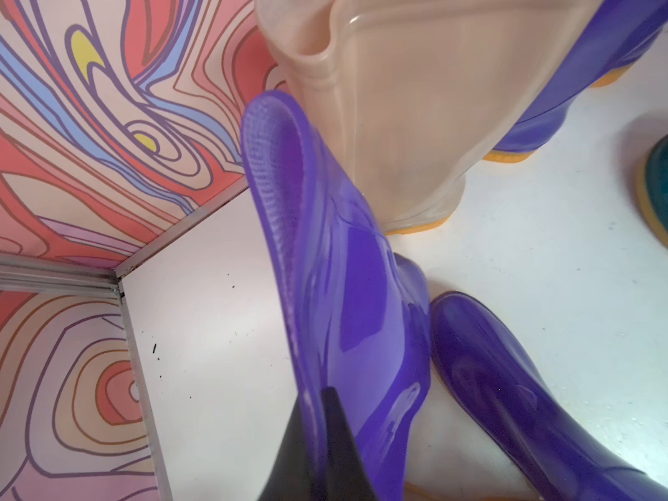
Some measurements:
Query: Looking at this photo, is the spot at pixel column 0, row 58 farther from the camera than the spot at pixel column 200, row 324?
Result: No
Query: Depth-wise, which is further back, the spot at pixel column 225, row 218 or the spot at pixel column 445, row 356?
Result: Farther: the spot at pixel column 225, row 218
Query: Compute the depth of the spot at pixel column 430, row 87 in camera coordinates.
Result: It's 16.8 cm away.
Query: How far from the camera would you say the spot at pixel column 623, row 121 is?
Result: Approximately 34.0 cm.
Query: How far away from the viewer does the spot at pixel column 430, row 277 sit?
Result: 35.4 cm.
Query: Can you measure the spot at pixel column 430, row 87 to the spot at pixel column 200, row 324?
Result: Around 40.7 cm, point to point.
